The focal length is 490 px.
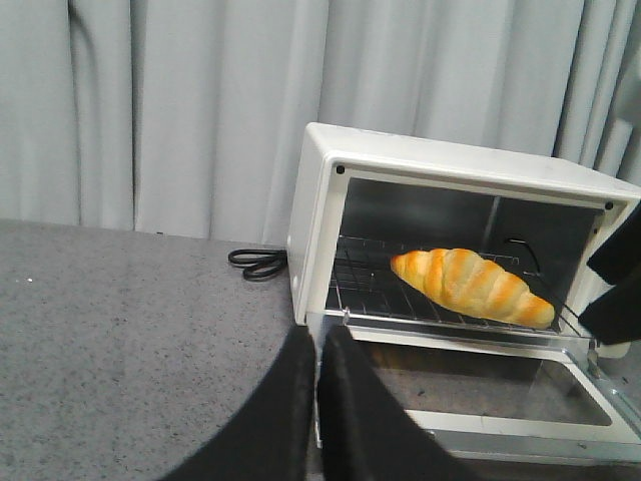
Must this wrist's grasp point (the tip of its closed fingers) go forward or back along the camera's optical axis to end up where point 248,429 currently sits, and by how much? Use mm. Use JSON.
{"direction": "back", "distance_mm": 46}

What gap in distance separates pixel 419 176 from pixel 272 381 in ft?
1.242

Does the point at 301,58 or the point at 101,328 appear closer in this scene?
the point at 101,328

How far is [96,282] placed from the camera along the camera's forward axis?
1.848 feet

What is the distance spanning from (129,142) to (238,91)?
0.165 meters

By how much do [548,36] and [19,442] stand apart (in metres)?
0.777

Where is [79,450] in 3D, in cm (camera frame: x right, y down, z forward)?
(-16.6, 15.8, 34.2)

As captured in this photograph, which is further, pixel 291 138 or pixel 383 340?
pixel 291 138

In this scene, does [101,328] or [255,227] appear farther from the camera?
[255,227]

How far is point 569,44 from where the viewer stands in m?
0.724

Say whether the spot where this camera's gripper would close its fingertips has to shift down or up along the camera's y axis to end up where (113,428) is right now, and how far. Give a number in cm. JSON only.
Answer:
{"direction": "down", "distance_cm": 11.9}

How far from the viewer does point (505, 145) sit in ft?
2.522

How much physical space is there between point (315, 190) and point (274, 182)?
0.273 metres

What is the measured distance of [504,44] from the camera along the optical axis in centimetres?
70.3

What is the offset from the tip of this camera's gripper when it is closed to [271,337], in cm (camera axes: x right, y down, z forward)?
(-5.0, 8.8, 39.5)

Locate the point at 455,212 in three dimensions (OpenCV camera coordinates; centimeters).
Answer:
(18.5, -1.0, 68.1)

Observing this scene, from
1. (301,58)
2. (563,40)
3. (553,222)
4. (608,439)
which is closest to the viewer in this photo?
(608,439)

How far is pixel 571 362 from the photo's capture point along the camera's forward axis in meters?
0.494

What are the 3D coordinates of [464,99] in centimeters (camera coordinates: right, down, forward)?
(20.8, -17.6, 72.2)

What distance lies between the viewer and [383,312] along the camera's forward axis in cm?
51.7

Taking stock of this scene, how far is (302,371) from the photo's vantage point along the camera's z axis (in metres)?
0.089

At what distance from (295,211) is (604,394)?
0.364 m

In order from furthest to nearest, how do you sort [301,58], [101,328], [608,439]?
1. [301,58]
2. [101,328]
3. [608,439]

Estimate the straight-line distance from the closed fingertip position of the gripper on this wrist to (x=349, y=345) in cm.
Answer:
1.9

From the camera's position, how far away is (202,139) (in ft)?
2.267

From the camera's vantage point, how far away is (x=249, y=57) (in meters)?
0.677

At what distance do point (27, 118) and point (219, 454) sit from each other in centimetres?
71.6
